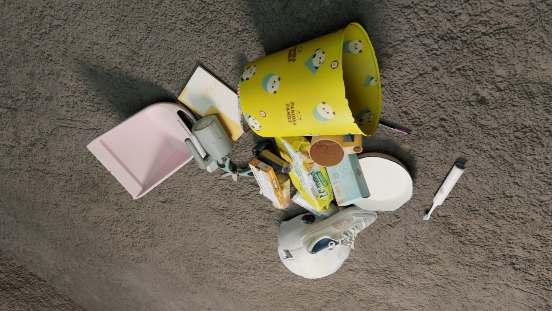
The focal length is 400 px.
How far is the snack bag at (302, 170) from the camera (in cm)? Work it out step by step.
Edges: (291, 136), (324, 210)
Actual size across the line of sight ≈ 21.7 cm
Apparent size = √((324 - 291)² + (210 - 136)²) = 81 px
Distance from the camera = focal length × actual size / apparent size = 400 × 21.7 / 81 = 107.2 cm
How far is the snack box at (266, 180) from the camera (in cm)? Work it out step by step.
Edges: (256, 158), (279, 208)
Actual size across the line of sight ≈ 15.6 cm
Apparent size = √((279 - 256)² + (208 - 158)²) = 55 px
Distance from the camera = focal length × actual size / apparent size = 400 × 15.6 / 55 = 113.5 cm
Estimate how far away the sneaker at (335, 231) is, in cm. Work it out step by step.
Edges: (303, 247), (377, 215)
Actual size across the line of sight ≈ 23.7 cm
Apparent size = √((377 - 303)² + (247 - 215)²) = 81 px
Distance from the camera = focal length × actual size / apparent size = 400 × 23.7 / 81 = 117.0 cm
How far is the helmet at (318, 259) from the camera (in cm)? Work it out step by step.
Edges: (277, 249), (351, 249)
Actual size across the line of sight ≈ 24.1 cm
Apparent size = 351 - 277 = 74 px
Distance from the camera = focal length × actual size / apparent size = 400 × 24.1 / 74 = 130.3 cm
